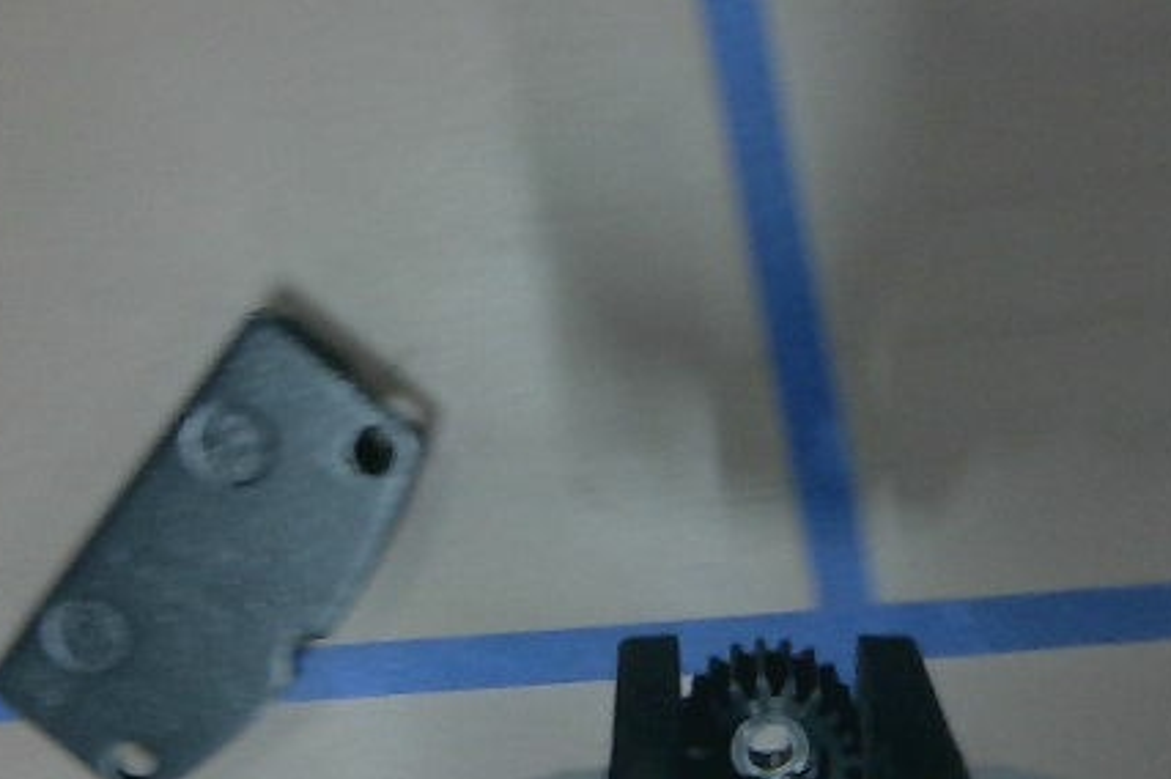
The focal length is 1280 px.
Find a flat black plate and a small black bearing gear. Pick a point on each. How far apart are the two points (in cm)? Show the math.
Flat black plate: at (209, 547), depth ≈ 21.8 cm
Small black bearing gear: at (750, 752), depth ≈ 15.1 cm
Offset across the image ≈ 8.9 cm
Depth offset = 21.8 - 15.1 = 6.7 cm
Straight-line distance = √(offset across the image² + depth offset²) = √(8.9² + 6.7²) = 11.1 cm
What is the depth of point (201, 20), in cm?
21.2
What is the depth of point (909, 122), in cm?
20.3
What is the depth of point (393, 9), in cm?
20.8
